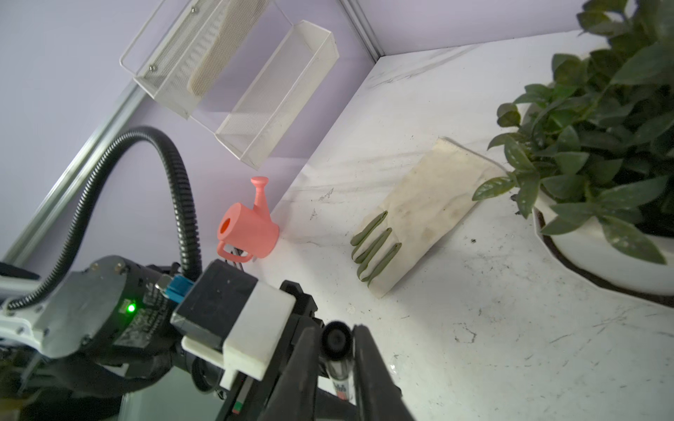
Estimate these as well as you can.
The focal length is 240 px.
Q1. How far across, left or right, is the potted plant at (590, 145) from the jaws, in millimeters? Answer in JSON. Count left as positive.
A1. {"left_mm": -159}

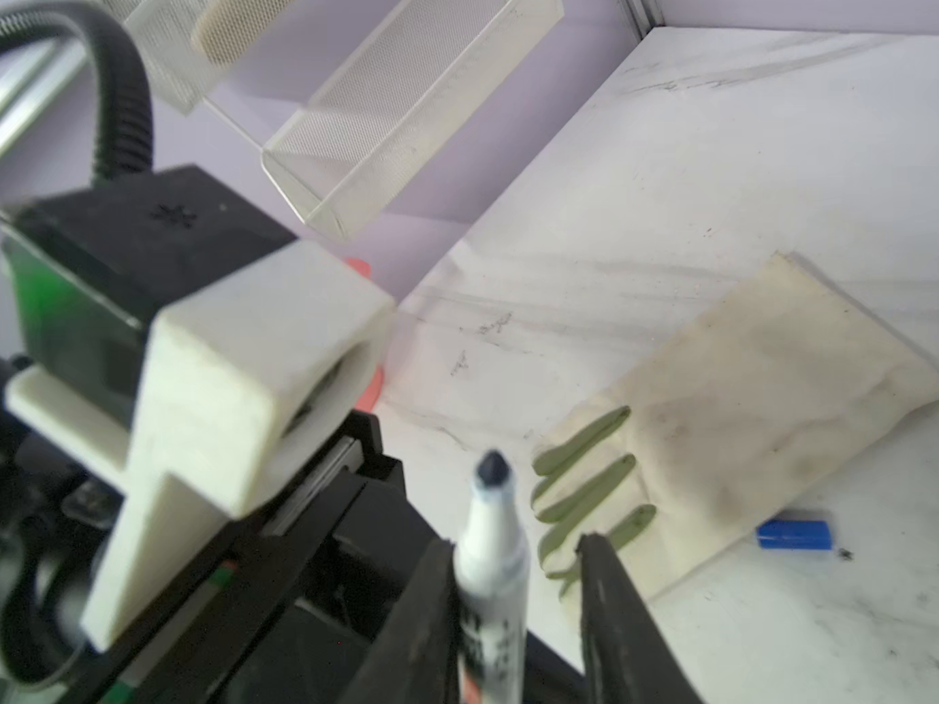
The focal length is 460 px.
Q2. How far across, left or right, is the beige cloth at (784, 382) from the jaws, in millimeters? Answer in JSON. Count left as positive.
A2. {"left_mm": -171}

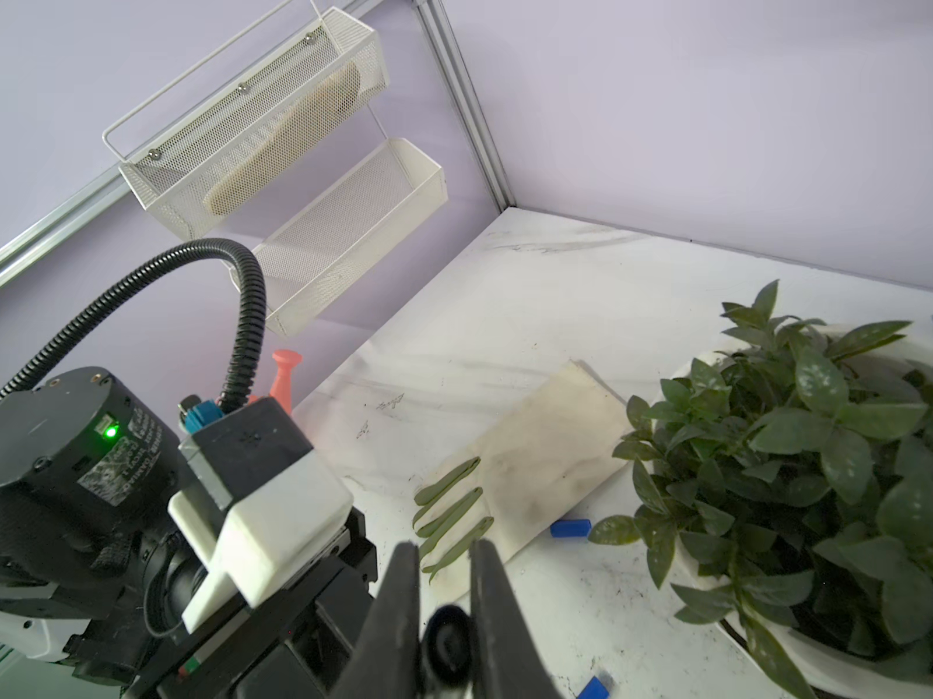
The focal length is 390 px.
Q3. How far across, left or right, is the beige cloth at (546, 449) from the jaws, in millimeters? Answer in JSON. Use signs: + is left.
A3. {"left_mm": -113}

